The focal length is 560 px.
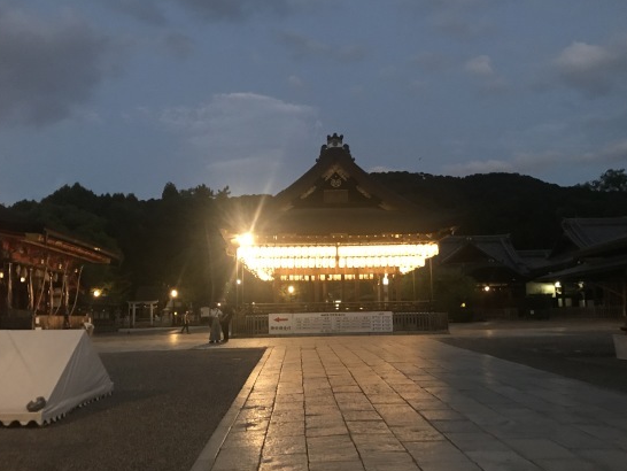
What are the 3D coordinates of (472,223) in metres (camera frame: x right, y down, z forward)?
(17.21, -1.28, 60.59)

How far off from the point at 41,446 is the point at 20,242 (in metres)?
14.6

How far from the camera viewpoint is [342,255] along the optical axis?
2513cm

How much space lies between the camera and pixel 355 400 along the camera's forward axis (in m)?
7.97

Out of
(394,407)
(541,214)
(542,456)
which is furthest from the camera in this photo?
(541,214)

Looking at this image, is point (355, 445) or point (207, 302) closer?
point (355, 445)

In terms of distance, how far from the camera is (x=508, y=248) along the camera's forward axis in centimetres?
4918

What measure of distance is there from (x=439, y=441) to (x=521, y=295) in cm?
4175

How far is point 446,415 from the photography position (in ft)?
22.2

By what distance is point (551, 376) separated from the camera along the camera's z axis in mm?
10092

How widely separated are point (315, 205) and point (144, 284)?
33.9m

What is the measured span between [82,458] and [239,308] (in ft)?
62.9

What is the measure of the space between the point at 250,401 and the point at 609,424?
15.4 feet

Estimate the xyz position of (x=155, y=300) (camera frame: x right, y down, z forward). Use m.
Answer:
(-13.66, 5.63, 48.09)

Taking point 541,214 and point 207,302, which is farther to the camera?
point 541,214

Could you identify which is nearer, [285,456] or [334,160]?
[285,456]

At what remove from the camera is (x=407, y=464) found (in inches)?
187

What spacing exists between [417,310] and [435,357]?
10.9 metres

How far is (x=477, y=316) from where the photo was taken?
1571 inches

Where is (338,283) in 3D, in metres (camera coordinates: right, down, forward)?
(1.35, 2.61, 30.43)

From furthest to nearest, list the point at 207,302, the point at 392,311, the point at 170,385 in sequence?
the point at 207,302, the point at 392,311, the point at 170,385

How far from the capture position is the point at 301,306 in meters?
24.1

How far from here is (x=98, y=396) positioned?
828 cm
